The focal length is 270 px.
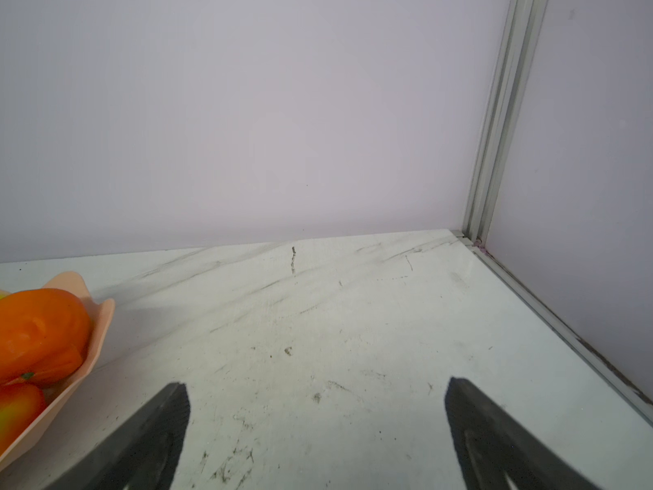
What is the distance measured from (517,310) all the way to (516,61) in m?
0.322

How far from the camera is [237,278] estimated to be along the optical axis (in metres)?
0.390

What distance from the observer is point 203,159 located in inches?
16.91

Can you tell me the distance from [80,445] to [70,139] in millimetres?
401

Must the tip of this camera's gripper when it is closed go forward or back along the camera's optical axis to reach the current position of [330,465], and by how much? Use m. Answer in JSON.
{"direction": "forward", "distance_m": 0.108}

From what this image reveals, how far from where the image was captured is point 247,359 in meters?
0.278

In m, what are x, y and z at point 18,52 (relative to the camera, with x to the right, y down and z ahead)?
(-0.415, -0.242, 0.340)

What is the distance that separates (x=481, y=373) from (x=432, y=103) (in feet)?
1.183

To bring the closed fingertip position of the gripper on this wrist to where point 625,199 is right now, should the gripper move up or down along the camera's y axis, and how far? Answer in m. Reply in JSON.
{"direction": "up", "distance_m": 0.092}

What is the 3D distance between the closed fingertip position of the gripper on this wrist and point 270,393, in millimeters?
178

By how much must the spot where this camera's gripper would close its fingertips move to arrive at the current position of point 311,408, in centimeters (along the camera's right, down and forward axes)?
(-0.8, 8.2, 14.3)

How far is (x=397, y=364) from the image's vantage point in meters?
0.275

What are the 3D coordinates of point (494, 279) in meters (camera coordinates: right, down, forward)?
(0.223, 0.043, 0.381)

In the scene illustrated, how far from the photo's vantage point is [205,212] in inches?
18.45

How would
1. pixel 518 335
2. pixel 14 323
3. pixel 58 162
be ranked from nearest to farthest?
pixel 14 323, pixel 518 335, pixel 58 162

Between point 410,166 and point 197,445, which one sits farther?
point 410,166

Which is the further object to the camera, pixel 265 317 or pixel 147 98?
pixel 147 98

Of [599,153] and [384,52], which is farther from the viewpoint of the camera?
[384,52]

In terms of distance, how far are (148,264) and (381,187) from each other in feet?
1.319

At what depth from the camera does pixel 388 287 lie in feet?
1.216

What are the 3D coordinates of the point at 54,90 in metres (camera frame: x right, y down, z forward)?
(-0.388, -0.206, 0.364)

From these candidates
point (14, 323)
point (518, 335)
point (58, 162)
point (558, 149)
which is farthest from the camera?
point (58, 162)

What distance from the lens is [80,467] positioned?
0.195 feet

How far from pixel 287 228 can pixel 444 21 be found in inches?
14.75

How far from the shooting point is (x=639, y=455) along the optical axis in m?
0.212

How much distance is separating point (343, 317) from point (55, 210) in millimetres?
508

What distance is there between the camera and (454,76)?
421 mm
